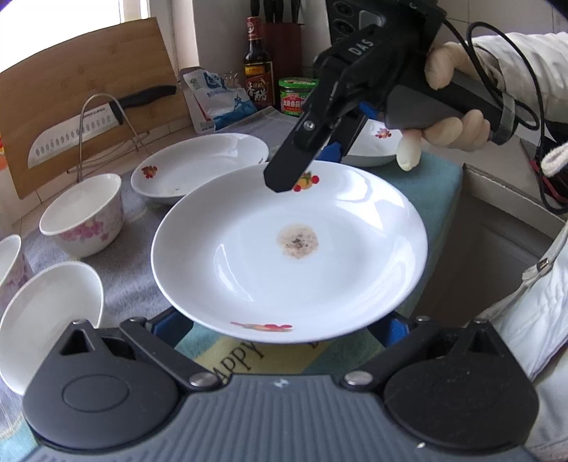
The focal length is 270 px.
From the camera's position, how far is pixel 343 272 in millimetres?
167

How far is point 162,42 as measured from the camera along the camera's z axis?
0.38m

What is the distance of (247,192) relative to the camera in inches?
8.62

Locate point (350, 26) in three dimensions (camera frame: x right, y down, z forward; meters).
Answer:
(0.055, -0.164, 0.152)

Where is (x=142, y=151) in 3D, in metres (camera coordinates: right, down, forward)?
(-0.271, -0.167, 0.452)

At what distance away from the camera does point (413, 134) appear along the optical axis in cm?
17.1

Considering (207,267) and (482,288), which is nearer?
(207,267)

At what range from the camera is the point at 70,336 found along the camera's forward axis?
6.8 cm

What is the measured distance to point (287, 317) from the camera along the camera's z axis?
0.450 ft

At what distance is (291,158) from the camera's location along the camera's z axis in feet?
0.44

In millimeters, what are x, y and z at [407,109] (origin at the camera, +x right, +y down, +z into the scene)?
(94, -93, 162)

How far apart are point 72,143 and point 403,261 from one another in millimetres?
470

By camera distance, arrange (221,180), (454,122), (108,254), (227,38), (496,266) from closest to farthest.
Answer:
1. (454,122)
2. (221,180)
3. (108,254)
4. (496,266)
5. (227,38)

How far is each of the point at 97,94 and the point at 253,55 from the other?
1.118 feet

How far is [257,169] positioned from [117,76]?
1.215 feet

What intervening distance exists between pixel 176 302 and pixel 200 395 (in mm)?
66

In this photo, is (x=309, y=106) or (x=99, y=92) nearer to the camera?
(x=309, y=106)

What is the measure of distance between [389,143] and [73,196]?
450mm

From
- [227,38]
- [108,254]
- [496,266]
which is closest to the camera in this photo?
[108,254]

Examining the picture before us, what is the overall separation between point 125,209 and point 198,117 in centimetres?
29.5

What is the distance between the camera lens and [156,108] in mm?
399

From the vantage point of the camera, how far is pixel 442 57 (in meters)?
0.13

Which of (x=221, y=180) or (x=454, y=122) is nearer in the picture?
(x=454, y=122)
